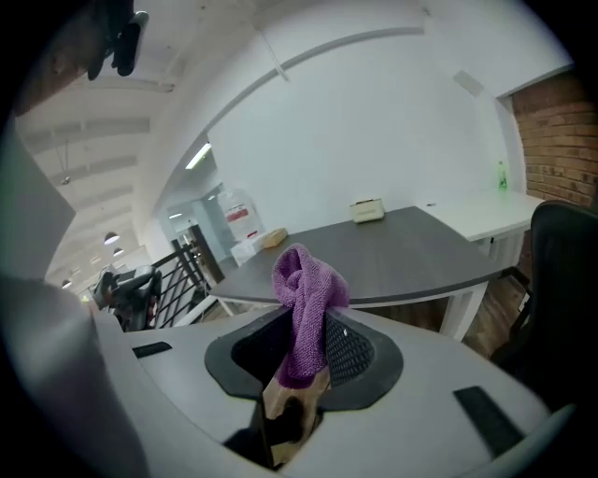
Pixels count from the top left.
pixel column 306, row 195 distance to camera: 108 centimeters
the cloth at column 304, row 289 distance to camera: 10 centimeters
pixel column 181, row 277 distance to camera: 250 centimeters
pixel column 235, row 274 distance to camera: 79 centimeters
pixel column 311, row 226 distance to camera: 117 centimeters
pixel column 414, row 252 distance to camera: 42 centimeters
